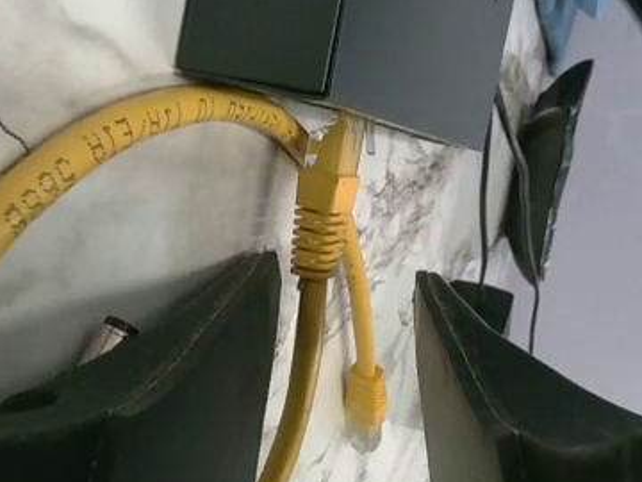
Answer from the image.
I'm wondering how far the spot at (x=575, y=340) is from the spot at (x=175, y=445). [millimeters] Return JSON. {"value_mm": 750}
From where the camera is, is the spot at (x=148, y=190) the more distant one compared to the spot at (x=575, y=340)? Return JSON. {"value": false}
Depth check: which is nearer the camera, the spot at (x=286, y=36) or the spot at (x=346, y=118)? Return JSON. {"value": "spot at (x=286, y=36)"}
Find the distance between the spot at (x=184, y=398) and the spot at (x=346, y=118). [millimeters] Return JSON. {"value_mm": 68}
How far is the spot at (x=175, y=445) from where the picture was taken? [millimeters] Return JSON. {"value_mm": 84}
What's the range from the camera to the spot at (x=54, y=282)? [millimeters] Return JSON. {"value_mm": 95}
